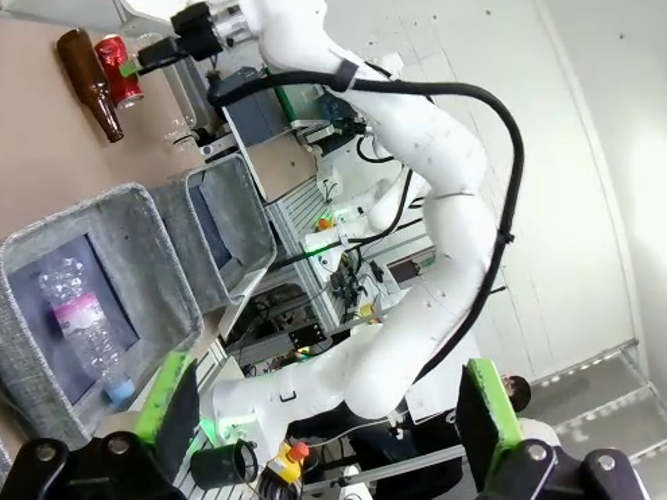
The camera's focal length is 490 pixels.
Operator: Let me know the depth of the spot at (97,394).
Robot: 516 millimeters.
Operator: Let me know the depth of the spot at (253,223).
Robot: 1163 millimeters.
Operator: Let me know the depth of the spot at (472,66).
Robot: 3630 millimeters.
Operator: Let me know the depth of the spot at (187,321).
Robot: 742 millimeters.
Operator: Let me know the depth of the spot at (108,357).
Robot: 569 millimeters.
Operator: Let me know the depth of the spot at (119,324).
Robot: 624 millimeters.
